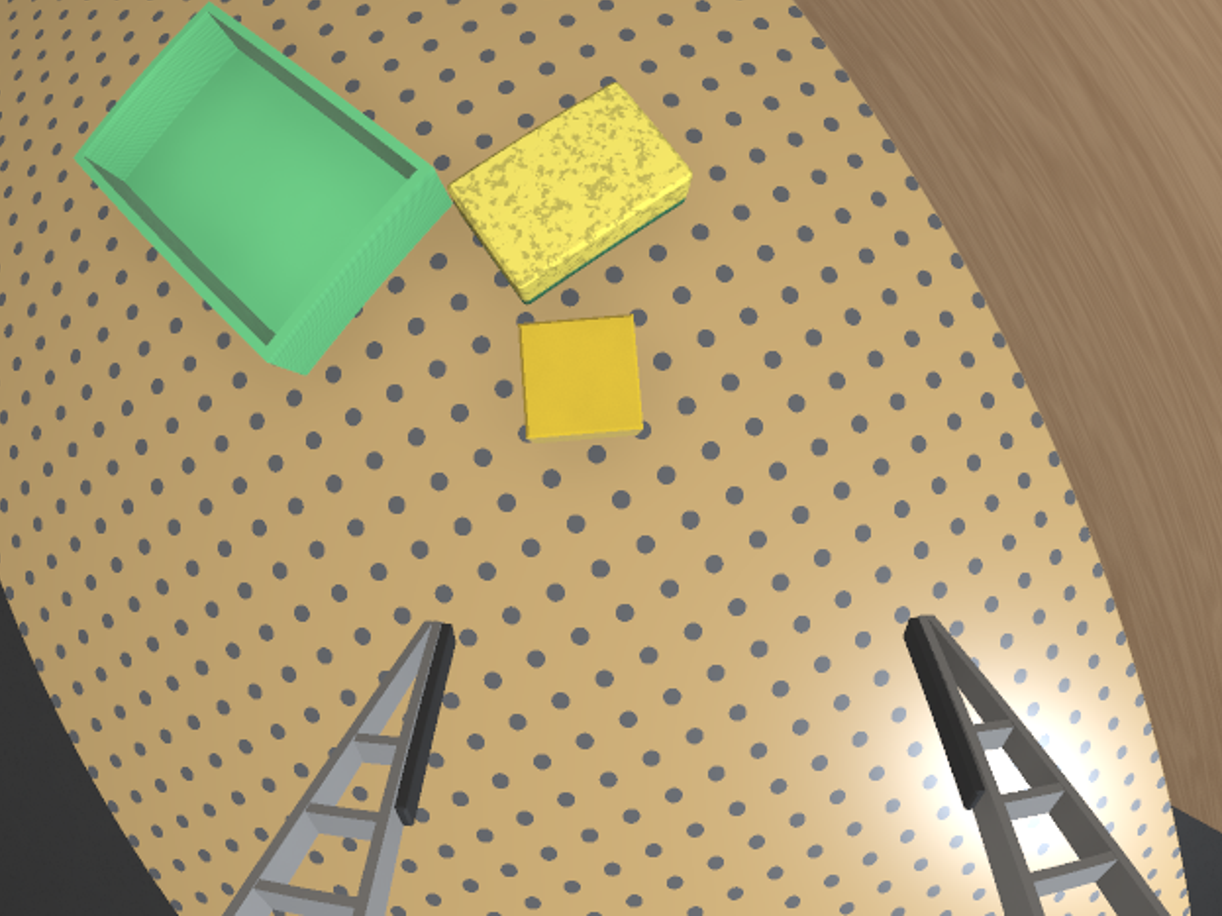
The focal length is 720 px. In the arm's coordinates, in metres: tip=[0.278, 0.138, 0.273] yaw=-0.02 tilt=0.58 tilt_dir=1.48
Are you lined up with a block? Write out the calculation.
Block: at (579, 379)
Going straight down, the gripper lands at: (633, 538)
Error right in the image ~ -0.023 m
Error up in the image ~ 0.068 m
Image right, in the arm's axes = (cos(yaw), sin(yaw)) = (cos(-0.02), sin(-0.02)) = (1.000, -0.020)
Image up, in the arm's axes = (-sin(yaw), cos(yaw)) = (0.020, 1.000)
Move = error right * image right + error up * image up = -0.023 * (1.000, -0.020) + 0.068 * (0.020, 1.000) = (-0.022, 0.068) m
New position = tip + move = (0.278, 0.138) + (-0.022, 0.068) = (0.256, 0.206) m
Length of the move = sqrt((-0.022)**2 + 0.068**2) = 0.071 m
Lined up (within 0.02 m)? 0.071 >= 0.02, so no
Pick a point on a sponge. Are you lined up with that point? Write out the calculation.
Sponge: at (571, 191)
Going straight down, the gripper lands at: (633, 538)
Error right in the image ~ -0.028 m
Error up in the image ~ 0.153 m
Image right, in the arm's axes = (cos(yaw), sin(yaw)) = (cos(-0.02), sin(-0.02)) = (1.000, -0.020)
Image up, in the arm's axes = (-sin(yaw), cos(yaw)) = (0.020, 1.000)
Move = error right * image right + error up * image up = -0.028 * (1.000, -0.020) + 0.153 * (0.020, 1.000) = (-0.025, 0.154) m
New position = tip + move = (0.278, 0.138) + (-0.025, 0.154) = (0.253, 0.292) m
Length of the move = sqrt((-0.025)**2 + 0.154**2) = 0.156 m
Lined up (within 0.02 m)? 0.156 >= 0.02, so no
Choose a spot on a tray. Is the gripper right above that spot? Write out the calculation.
Tray: at (261, 187)
Going straight down, the gripper lands at: (633, 538)
Error right in the image ~ -0.194 m
Error up in the image ~ 0.179 m
Image right, in the arm's axes = (cos(yaw), sin(yaw)) = (cos(-0.02), sin(-0.02)) = (1.000, -0.020)
Image up, in the arm's axes = (-sin(yaw), cos(yaw)) = (0.020, 1.000)
Move = error right * image right + error up * image up = -0.194 * (1.000, -0.020) + 0.179 * (0.020, 1.000) = (-0.190, 0.183) m
New position = tip + move = (0.278, 0.138) + (-0.190, 0.183) = (0.088, 0.321) m
Length of the move = sqrt((-0.190)**2 + 0.183**2) = 0.264 m
Lined up (within 0.02 m)? 0.264 >= 0.02, so no
